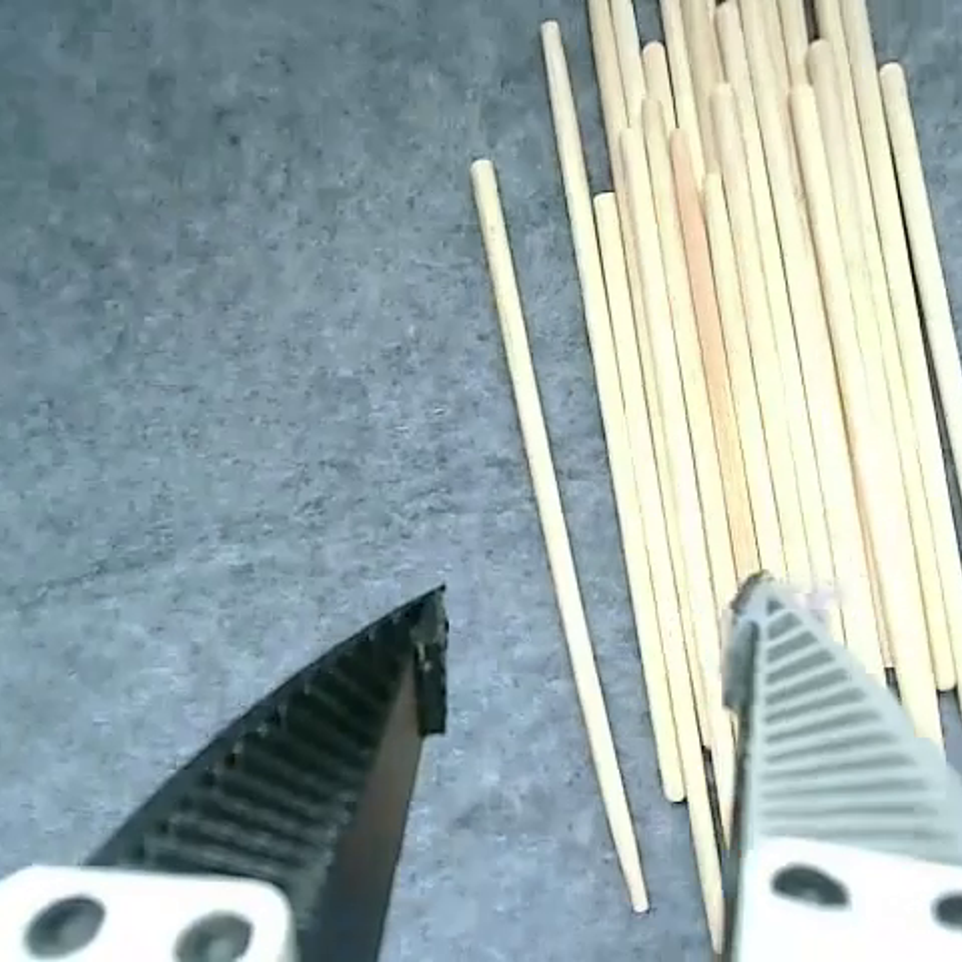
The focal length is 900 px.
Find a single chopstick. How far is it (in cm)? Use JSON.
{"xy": [548, 500], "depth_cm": 22.4}
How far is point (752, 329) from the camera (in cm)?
20.9
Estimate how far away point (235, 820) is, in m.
0.088
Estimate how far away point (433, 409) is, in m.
0.230
